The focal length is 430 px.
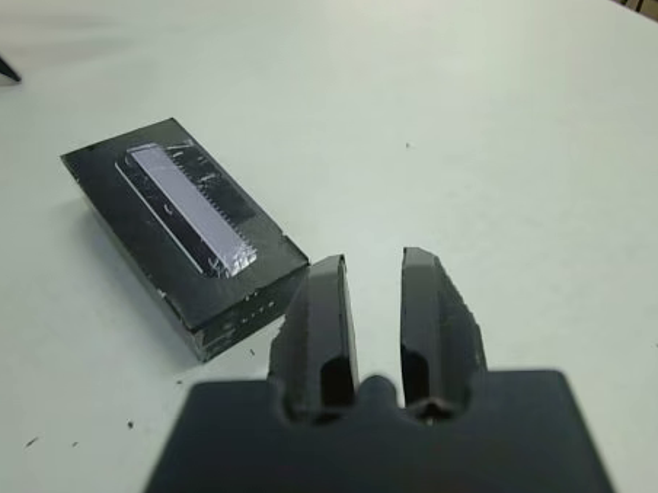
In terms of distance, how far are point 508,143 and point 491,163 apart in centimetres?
3.0

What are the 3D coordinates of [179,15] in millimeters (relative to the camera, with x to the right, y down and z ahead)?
(-125, -196, 402)

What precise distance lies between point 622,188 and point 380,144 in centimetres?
16.4

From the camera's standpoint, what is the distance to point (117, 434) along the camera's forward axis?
0.163m

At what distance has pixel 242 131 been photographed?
29.3cm

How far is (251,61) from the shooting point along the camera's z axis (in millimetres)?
354

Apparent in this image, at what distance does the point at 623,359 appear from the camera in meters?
0.184

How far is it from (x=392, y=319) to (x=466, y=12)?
391mm

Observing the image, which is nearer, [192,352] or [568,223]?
[192,352]

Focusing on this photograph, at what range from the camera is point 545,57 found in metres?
0.393

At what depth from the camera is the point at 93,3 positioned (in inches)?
16.11

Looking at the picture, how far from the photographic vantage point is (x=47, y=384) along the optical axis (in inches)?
6.90

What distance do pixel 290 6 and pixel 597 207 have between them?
332mm

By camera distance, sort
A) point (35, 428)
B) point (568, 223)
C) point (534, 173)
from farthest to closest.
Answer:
1. point (534, 173)
2. point (568, 223)
3. point (35, 428)

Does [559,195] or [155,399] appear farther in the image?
[559,195]

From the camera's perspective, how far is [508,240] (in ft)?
0.769

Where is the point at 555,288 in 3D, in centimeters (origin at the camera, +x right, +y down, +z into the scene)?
(11.8, 2.2, 21.2)
